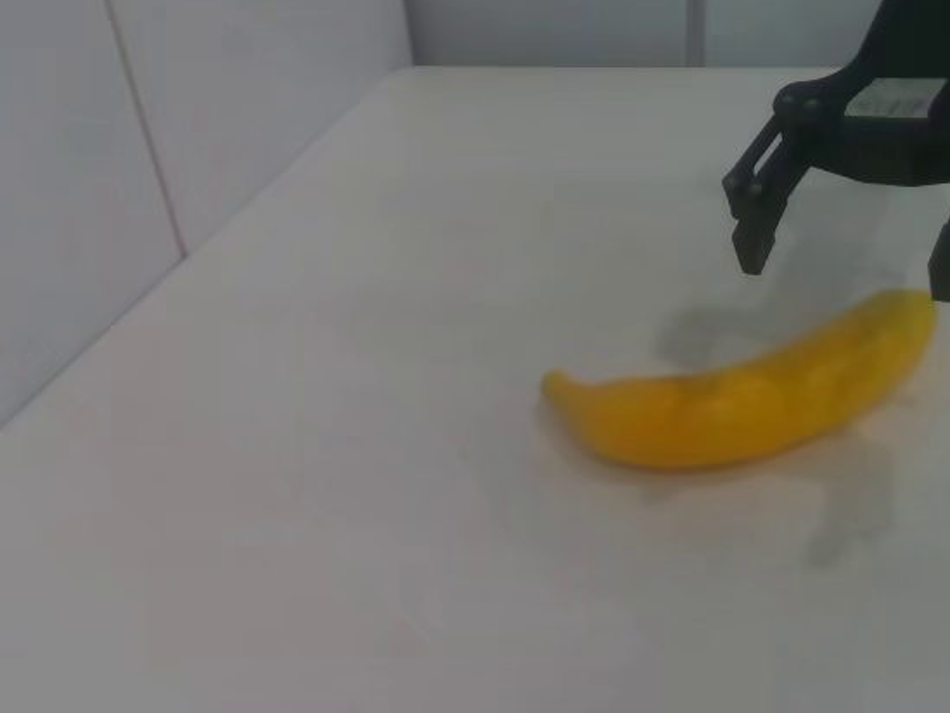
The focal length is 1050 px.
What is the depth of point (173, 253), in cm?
61.5
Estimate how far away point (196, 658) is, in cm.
37.0
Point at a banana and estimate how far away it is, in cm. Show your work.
Position in the image: (744, 391)
Edges: (577, 434), (924, 350)
Apparent size = √((924 − 577)² + (434 − 350)²) = 357 px
True size ≈ 15.6 cm
Distance = focal length × true size ÷ apparent size = 1050 × 15.6 ÷ 357 = 45.9 cm
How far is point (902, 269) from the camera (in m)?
0.544
